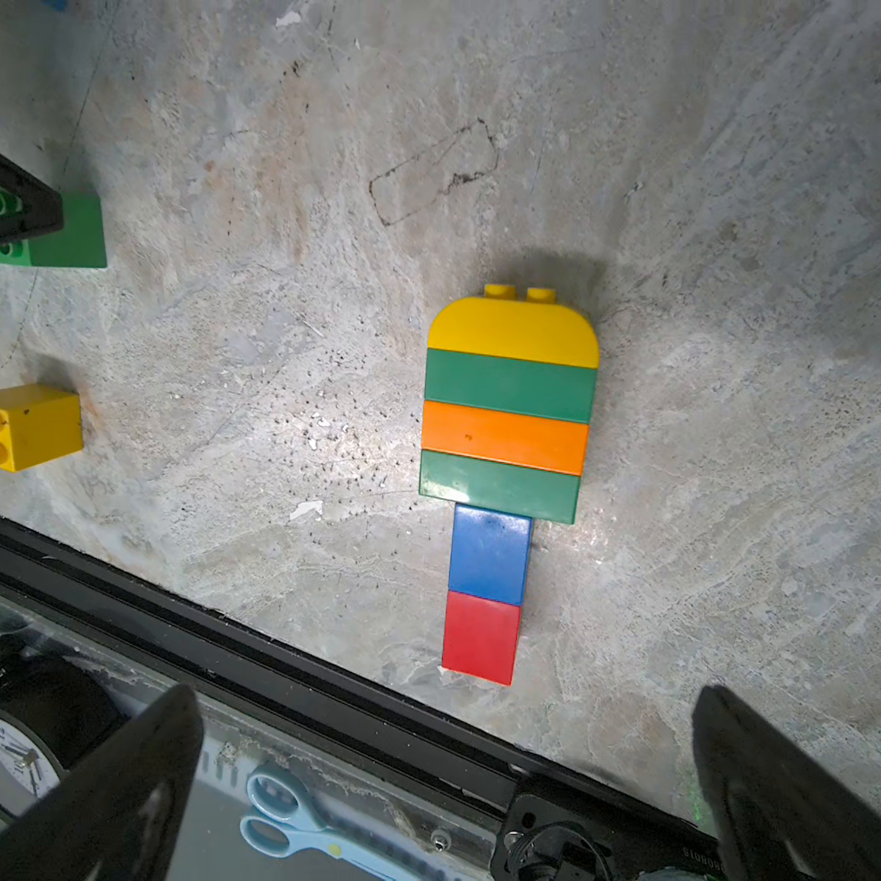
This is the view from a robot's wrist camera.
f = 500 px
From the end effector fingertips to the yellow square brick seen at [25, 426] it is 11 inches.
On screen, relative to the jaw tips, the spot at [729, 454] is higher.
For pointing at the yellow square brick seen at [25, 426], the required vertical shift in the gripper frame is down.
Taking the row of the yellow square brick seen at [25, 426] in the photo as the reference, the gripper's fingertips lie below it.
